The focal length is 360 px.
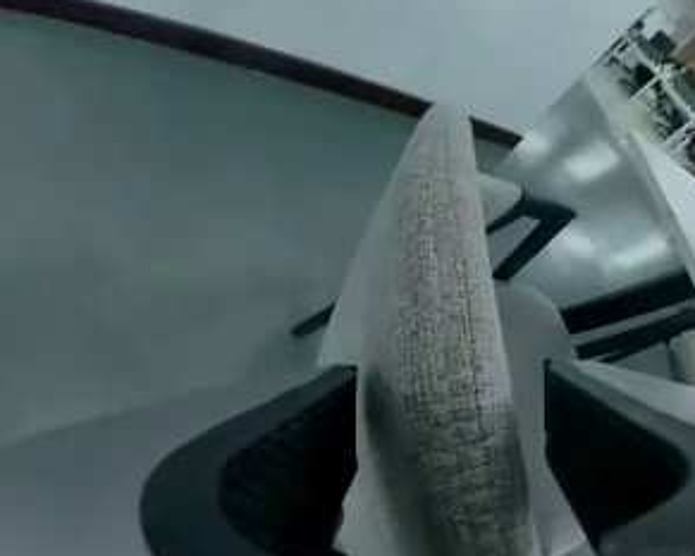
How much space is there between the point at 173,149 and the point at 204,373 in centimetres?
59.2

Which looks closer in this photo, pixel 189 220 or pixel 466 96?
pixel 189 220

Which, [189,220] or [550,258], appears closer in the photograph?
[189,220]

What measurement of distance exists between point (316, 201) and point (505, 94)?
0.94 meters

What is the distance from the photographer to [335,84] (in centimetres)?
122.7

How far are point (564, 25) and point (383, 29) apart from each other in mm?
691

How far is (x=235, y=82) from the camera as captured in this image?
3.674 ft

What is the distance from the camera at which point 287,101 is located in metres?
1.16

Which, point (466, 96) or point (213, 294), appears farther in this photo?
point (466, 96)

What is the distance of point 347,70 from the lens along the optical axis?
118.4cm

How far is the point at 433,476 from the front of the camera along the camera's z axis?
8.6 centimetres

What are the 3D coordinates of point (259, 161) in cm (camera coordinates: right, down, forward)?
(-26.8, -32.9, 104.4)

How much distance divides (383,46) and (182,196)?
807 millimetres

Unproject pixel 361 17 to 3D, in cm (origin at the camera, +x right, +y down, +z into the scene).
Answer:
(0.1, -82.5, 97.9)

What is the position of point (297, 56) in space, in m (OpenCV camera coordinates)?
(-0.213, -0.750, 1.127)

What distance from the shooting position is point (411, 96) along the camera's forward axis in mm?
1279

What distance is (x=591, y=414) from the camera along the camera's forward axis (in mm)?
70

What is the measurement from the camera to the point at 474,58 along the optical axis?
1105 millimetres

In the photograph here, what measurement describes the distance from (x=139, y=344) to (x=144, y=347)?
0.01 meters

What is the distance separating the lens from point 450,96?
129.4 cm

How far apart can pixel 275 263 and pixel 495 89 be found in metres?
1.10
